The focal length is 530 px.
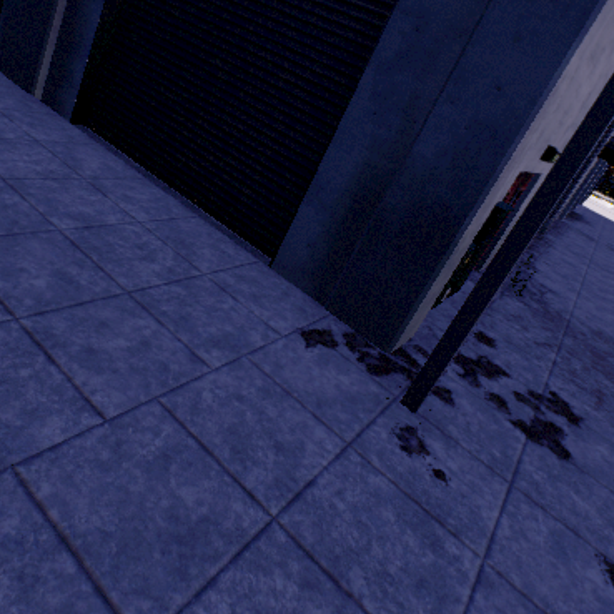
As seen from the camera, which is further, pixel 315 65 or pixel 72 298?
pixel 315 65

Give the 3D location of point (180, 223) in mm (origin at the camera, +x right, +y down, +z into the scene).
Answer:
(-1801, -1185, 7268)

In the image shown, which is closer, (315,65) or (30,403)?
(30,403)

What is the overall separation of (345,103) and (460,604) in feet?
17.9

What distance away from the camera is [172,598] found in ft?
10.3

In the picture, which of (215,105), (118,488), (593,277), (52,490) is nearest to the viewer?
(52,490)

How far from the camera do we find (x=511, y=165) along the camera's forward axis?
6.07 m

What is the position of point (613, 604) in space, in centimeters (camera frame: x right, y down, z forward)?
(232, 225, 500)

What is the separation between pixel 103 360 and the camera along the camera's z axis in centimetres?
435

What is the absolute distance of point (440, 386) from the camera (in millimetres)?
6755

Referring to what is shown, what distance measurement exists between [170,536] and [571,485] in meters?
4.52

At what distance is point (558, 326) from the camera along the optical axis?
11.1m

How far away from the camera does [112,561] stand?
3.12 meters

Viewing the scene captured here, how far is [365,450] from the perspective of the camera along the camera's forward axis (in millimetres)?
5075

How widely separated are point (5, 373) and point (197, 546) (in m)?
1.80

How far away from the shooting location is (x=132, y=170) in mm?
8146

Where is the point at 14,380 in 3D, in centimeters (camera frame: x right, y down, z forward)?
(-213, 53, 373)

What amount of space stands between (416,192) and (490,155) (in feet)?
2.80

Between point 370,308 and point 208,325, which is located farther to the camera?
point 370,308

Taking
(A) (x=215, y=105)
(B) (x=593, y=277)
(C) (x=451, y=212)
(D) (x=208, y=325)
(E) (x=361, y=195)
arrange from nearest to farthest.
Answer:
(D) (x=208, y=325) → (C) (x=451, y=212) → (E) (x=361, y=195) → (A) (x=215, y=105) → (B) (x=593, y=277)

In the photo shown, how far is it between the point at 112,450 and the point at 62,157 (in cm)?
538

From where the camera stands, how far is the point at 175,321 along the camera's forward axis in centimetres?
528

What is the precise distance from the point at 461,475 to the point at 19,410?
3.93 meters
